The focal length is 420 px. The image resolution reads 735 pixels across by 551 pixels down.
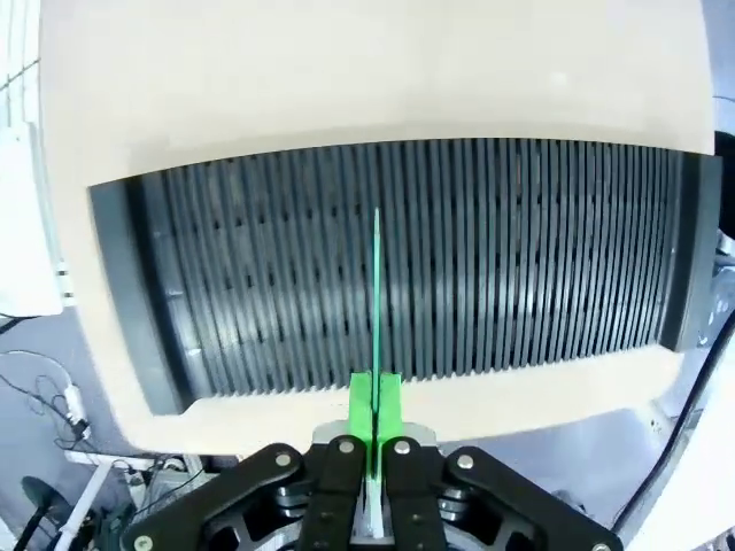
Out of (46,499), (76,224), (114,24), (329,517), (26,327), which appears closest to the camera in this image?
(329,517)

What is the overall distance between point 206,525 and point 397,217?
224 mm

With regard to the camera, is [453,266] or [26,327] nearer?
[453,266]

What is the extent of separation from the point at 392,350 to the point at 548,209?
155 mm

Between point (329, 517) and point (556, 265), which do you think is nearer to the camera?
point (329, 517)

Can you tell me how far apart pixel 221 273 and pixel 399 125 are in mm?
160

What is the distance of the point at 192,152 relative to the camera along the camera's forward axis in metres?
0.26

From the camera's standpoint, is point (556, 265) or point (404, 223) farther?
point (556, 265)

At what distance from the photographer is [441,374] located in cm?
31.3

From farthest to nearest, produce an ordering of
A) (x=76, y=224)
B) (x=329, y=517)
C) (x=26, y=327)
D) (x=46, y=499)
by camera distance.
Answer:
(x=46, y=499) > (x=26, y=327) > (x=76, y=224) > (x=329, y=517)

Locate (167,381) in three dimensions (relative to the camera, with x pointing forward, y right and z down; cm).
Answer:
(27.4, -14.9, 7.1)

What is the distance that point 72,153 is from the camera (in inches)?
9.87

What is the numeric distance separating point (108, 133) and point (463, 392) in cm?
35.8

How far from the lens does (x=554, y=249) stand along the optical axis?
0.925 ft

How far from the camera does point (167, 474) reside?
1.42 meters

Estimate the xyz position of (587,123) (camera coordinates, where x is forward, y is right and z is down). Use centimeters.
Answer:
(27.2, 17.1, -12.7)

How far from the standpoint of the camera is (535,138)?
25.9 centimetres

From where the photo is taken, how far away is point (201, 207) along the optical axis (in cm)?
25.6

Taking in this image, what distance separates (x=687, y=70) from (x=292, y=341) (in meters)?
0.42

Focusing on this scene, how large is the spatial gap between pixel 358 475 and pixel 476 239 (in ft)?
0.72

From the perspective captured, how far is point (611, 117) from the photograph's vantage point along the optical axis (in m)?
0.27

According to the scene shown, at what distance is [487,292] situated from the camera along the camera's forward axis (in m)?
0.29

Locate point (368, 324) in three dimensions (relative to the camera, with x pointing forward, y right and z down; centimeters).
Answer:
(29.7, 0.0, 2.8)
